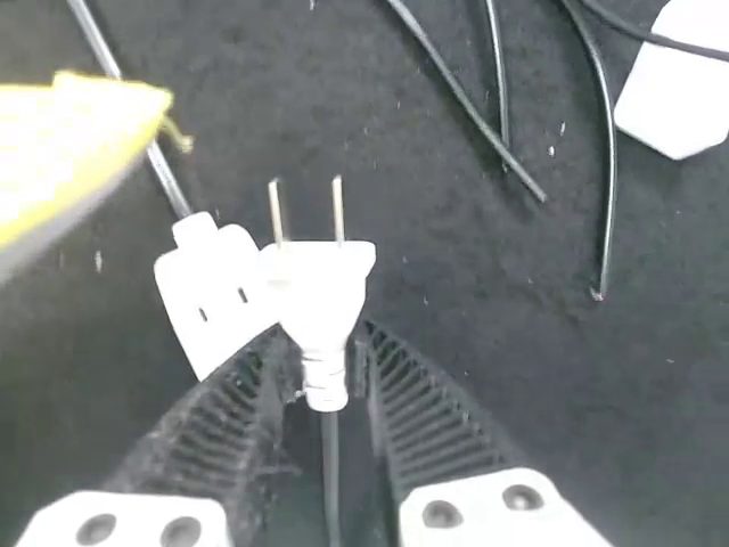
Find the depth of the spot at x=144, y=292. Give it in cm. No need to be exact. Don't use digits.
Sixteen centimetres

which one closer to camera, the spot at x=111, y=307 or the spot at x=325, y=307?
The spot at x=325, y=307

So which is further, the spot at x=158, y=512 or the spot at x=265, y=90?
The spot at x=265, y=90

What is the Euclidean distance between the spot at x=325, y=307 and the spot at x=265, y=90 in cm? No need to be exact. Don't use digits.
Eight centimetres

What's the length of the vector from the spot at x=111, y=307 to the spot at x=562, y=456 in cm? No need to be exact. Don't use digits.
Fifteen centimetres

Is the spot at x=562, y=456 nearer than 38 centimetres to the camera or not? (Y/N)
Y

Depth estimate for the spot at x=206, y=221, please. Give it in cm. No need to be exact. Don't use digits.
Fifteen centimetres

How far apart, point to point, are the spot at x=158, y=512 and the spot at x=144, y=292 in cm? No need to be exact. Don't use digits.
Ten centimetres

